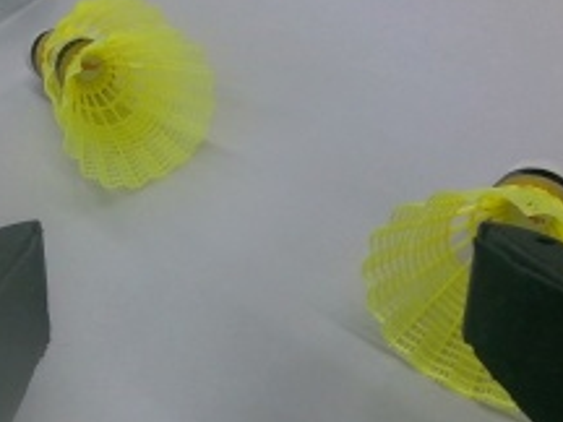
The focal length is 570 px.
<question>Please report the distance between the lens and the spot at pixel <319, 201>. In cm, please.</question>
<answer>22 cm.</answer>
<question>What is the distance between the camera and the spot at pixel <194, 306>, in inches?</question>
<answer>8 in.</answer>
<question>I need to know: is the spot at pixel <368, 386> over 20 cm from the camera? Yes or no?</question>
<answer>No.</answer>
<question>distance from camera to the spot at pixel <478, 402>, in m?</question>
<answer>0.17 m.</answer>
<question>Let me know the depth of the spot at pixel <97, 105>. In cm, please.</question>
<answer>25 cm.</answer>
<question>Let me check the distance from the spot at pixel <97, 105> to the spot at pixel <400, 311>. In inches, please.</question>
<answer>6 in.</answer>
